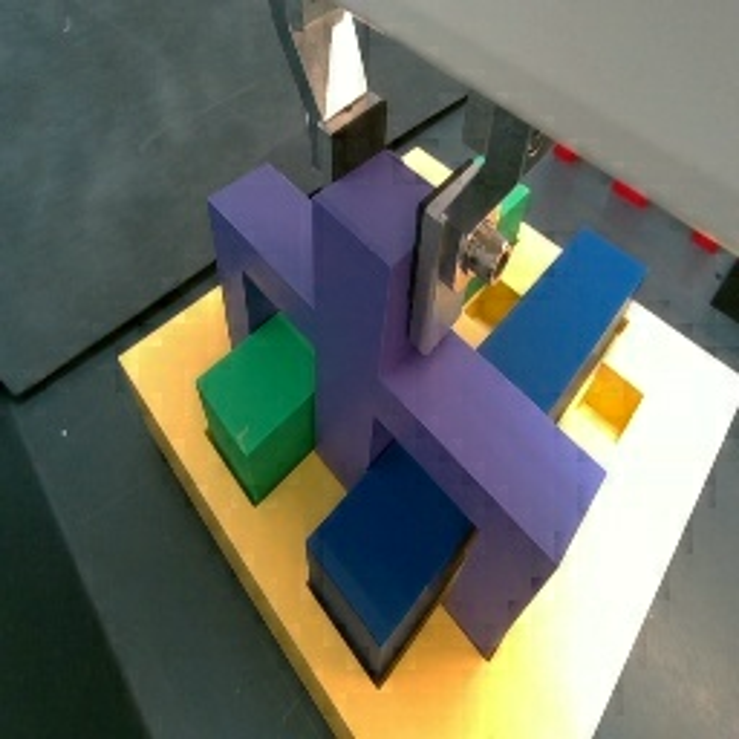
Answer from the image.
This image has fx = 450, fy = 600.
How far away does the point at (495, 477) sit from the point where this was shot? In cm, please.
12.6 cm

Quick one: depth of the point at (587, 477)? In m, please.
0.129 m

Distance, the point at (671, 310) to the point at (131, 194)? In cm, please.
39.3 cm

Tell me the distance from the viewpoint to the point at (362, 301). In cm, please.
12.9 cm

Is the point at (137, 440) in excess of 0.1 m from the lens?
Yep

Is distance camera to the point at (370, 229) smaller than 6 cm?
Nope

